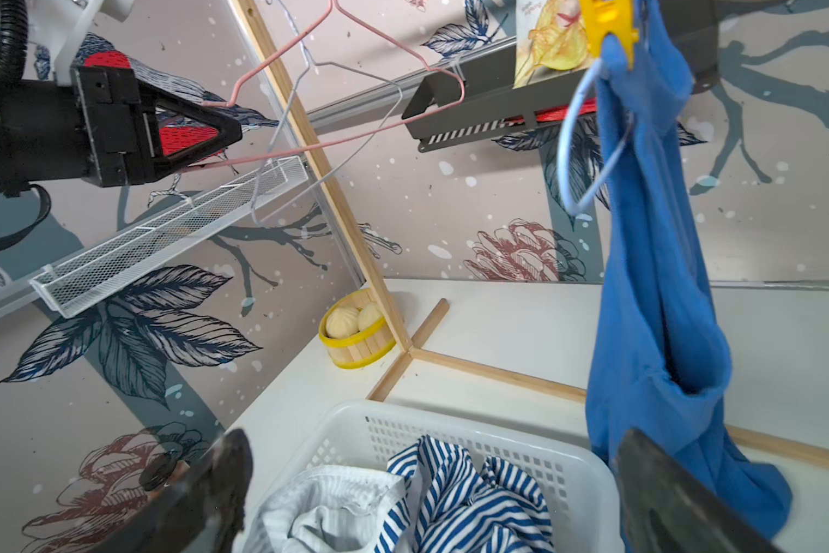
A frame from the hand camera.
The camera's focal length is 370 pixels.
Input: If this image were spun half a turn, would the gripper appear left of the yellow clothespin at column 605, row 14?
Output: No.
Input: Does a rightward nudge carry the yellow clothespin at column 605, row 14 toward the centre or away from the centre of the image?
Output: Away from the centre.
